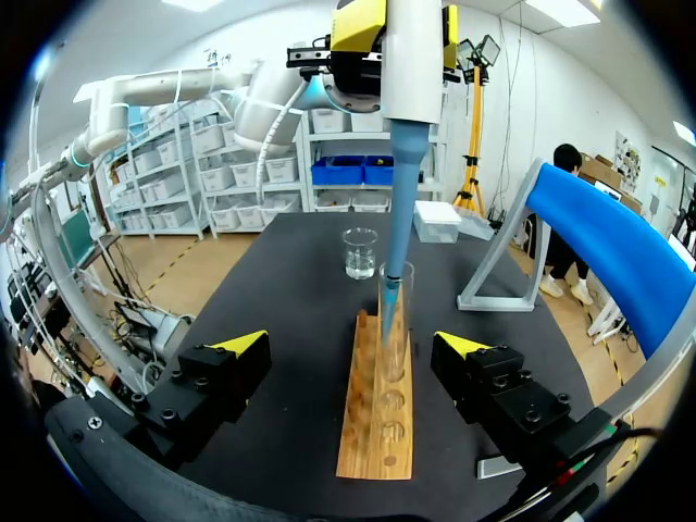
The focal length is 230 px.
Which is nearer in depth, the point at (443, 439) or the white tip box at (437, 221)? The point at (443, 439) is nearer.
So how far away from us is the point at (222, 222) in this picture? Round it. It's 212 centimetres away.
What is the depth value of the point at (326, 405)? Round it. Around 24 centimetres.
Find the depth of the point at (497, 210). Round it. It's about 229 centimetres away.
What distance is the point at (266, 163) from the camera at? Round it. 184 centimetres.
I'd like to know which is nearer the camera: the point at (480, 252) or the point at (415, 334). I'd say the point at (415, 334).
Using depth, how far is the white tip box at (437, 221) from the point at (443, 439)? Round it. About 46 centimetres apart.
